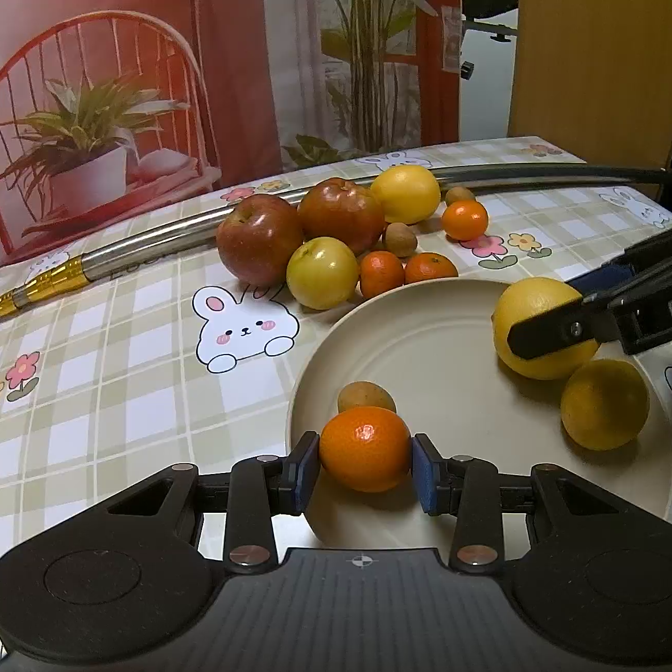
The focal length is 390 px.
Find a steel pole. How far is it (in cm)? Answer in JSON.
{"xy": [174, 233], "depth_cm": 30.8}
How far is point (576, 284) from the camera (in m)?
0.195
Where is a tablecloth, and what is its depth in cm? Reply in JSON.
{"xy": [112, 331], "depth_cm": 25.3}
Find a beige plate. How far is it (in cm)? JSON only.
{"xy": [423, 331], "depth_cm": 23.0}
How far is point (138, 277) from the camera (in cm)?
30.0
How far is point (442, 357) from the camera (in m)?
0.218
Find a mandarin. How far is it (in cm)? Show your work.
Location: (366, 448)
Opposite edges: (364, 406), (364, 492)
Span in the image = 492 - 406 = 86 px
True span ≈ 3.3 cm
Distance = focal length * true span / span in the image = 390 * 3.3 / 86 = 15.0 cm
